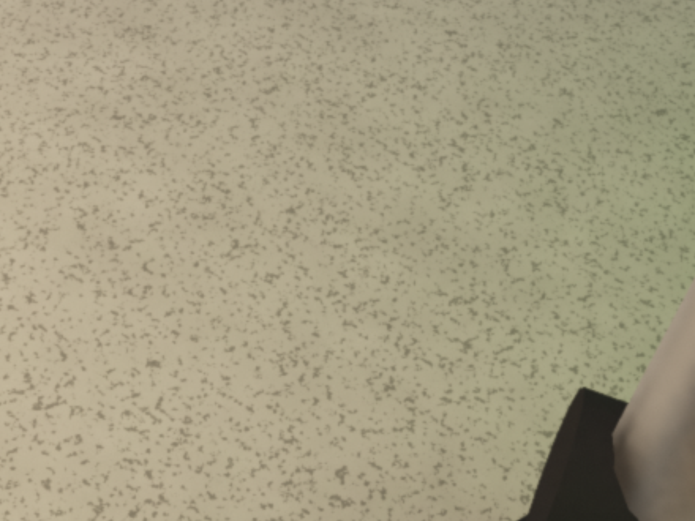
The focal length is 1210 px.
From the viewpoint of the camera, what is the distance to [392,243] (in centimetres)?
70.7

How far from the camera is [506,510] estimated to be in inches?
23.25

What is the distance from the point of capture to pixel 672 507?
1.386 ft

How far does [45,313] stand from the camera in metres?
0.628

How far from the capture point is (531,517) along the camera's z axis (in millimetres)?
496

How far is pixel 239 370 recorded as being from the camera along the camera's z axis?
623 millimetres

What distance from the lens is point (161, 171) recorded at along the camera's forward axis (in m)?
0.719

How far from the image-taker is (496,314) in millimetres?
681
